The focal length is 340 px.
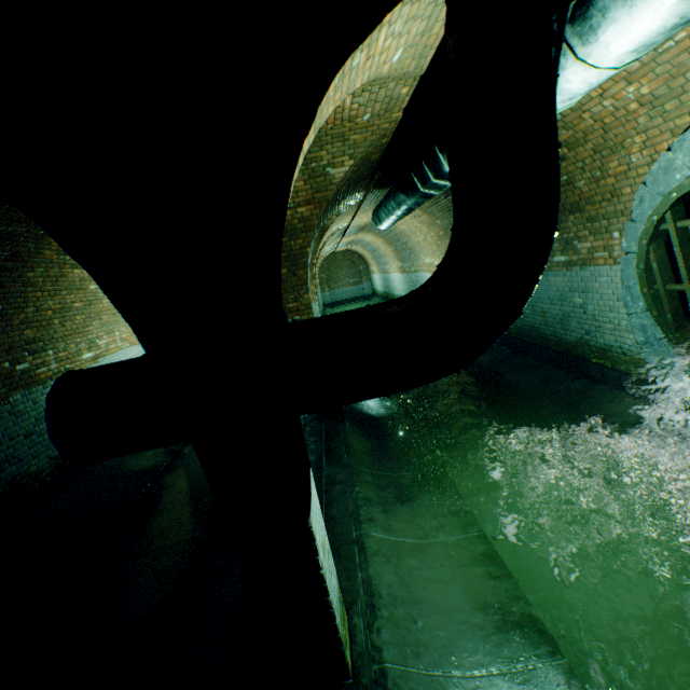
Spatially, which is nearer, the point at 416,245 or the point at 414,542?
the point at 414,542

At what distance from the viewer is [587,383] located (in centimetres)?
581

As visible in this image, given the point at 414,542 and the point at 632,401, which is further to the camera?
the point at 632,401

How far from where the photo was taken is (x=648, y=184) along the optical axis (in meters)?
3.87

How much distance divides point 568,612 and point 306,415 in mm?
4918

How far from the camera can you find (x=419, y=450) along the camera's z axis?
5.48 meters

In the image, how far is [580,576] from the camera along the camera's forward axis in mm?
3143

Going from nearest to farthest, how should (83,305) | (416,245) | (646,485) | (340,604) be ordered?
1. (340,604)
2. (646,485)
3. (83,305)
4. (416,245)

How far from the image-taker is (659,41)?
5.70 feet

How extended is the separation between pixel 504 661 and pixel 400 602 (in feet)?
2.63

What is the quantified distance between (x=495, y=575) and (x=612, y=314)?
430 cm

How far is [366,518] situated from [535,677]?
6.00 feet

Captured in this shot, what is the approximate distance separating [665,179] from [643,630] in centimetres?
424

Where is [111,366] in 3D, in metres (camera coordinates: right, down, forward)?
(-1.49, 0.13, 2.21)

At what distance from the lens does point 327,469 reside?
4867 mm

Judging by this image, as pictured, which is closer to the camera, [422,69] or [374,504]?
[422,69]

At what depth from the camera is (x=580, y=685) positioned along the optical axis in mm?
2312

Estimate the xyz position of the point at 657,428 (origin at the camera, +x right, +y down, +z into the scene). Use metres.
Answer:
(4.01, 1.07, 4.43)

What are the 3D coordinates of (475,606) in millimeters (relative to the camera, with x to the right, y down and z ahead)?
(1110, 2216, 2924)

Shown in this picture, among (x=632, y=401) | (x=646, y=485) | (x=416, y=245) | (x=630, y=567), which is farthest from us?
(x=416, y=245)

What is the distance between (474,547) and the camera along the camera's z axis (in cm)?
352

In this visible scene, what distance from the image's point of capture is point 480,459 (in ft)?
16.8

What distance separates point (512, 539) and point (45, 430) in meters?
7.51
